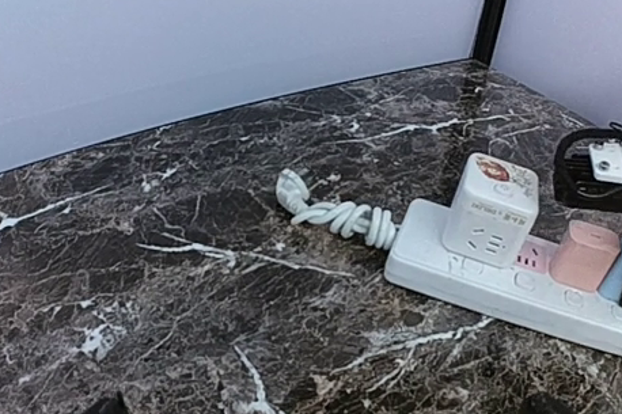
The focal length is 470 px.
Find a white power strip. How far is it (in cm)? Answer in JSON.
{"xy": [507, 287], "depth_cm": 31.2}
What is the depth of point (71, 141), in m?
0.469
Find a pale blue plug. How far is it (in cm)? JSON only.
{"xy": [615, 265], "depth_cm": 29.2}
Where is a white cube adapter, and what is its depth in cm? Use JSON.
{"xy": [489, 211], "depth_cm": 30.5}
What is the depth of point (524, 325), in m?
0.311
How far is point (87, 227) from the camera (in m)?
0.359
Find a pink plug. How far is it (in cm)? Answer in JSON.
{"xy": [586, 258], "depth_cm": 29.8}
